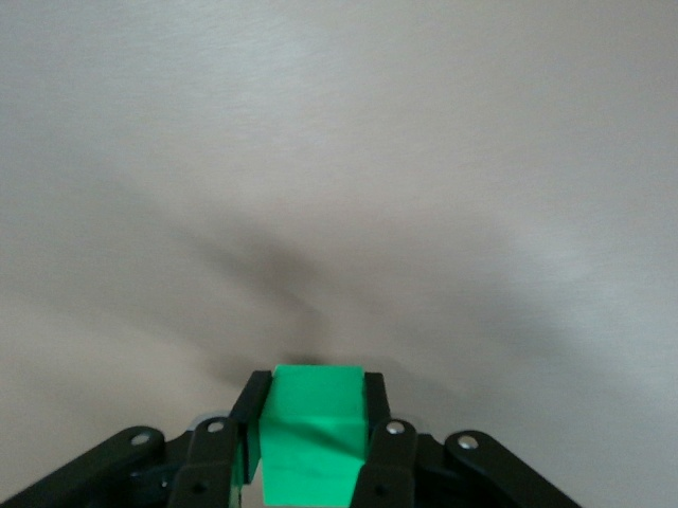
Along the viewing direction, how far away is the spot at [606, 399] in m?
0.184
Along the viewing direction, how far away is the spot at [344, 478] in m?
0.128
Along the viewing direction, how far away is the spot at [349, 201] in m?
0.168
